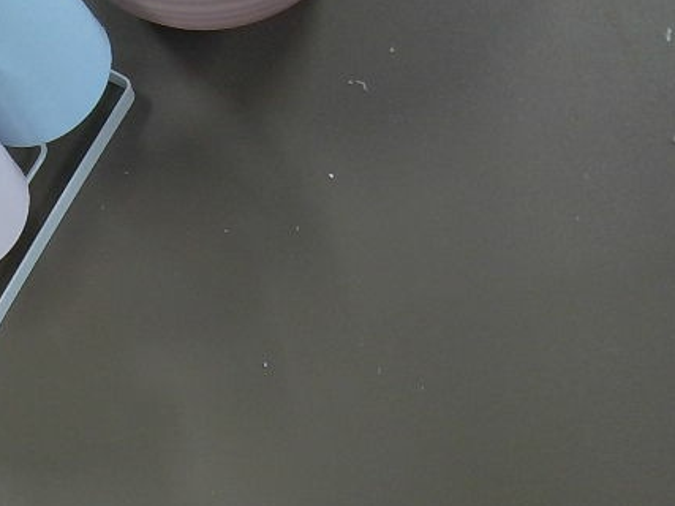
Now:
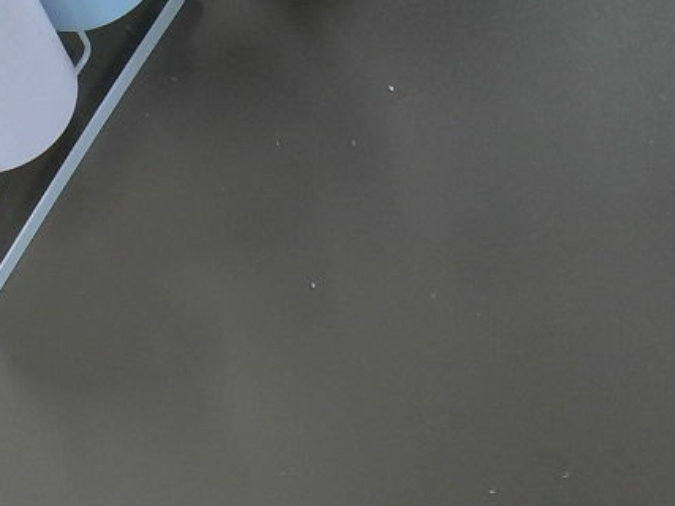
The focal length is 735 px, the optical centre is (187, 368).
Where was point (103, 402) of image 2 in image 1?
[70, 483]
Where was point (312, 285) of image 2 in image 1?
[264, 364]
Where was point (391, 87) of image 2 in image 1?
[330, 175]
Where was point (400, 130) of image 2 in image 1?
[341, 214]
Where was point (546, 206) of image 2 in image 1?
[481, 282]
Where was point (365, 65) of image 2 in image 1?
[306, 154]
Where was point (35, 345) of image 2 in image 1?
[3, 430]
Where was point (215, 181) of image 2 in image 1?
[169, 268]
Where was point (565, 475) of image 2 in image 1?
out of view
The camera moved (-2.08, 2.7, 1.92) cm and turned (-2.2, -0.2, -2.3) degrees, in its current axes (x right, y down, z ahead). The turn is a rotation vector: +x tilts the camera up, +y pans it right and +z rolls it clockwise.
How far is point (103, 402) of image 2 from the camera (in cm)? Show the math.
Match in image 1: (70, 483)
Lens distortion: small
Corrected for the turn = (70, 483) rotated by (2.2, 0.2, 2.3) degrees = (69, 449)
Parallax in y = 449 - 402 = 47 px
Pixels from centre = 449 - 368 = 81 px
Depth = (focal length * move down - pixels from centre * move ahead) / parallax = (735 * 2.7 - 81 * 1.92) / 47 = (1984.5 - 155.52) / 47 = 1828.98 / 47 = 38.9 cm
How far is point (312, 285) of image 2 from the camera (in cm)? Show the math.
Match in image 1: (264, 364)
Lens distortion: small
Corrected for the turn = (264, 364) rotated by (2.2, 0.2, 2.3) degrees = (267, 339)
Parallax in y = 339 - 285 = 54 px
Pixels from centre = 339 - 368 = -29 px
Depth = (focal length * move down - pixels from centre * move ahead) / parallax = (735 * 2.7 - (-29) * 1.92) / 54 = (1984.5 - (-55.68)) / 54 = 2040.18 / 54 = 37.8 cm
